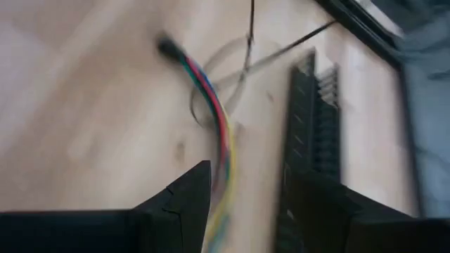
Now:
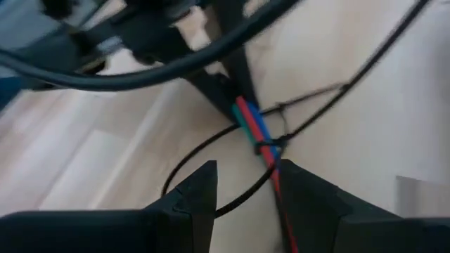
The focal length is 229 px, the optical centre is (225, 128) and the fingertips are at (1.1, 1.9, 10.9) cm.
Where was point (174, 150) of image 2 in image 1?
[104, 86]
